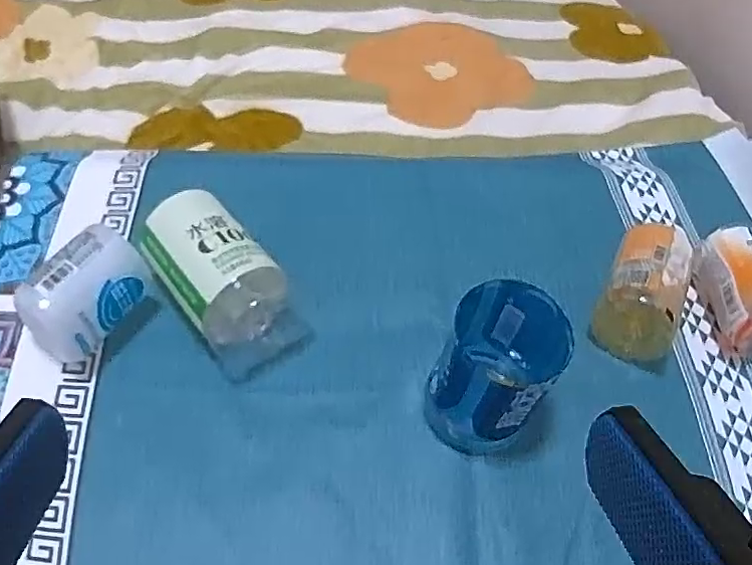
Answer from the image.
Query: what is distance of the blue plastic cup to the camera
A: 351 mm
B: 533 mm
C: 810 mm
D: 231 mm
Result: A
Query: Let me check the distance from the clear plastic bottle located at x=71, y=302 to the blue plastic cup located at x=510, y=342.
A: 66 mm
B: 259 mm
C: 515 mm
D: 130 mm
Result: B
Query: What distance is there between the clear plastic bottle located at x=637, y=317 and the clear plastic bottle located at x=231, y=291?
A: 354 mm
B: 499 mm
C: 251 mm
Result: C
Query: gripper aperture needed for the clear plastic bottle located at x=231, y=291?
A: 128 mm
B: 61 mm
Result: B
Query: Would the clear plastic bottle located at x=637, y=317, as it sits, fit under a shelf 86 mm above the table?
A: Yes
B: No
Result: A
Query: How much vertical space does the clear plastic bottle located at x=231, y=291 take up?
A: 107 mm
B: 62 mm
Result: B
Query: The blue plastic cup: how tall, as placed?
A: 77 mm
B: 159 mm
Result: A
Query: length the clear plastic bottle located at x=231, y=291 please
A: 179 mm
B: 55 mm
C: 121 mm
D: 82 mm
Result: C
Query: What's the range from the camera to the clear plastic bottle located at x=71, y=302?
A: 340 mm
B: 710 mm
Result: A
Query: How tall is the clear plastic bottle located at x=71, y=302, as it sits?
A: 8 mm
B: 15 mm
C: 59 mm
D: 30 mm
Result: C
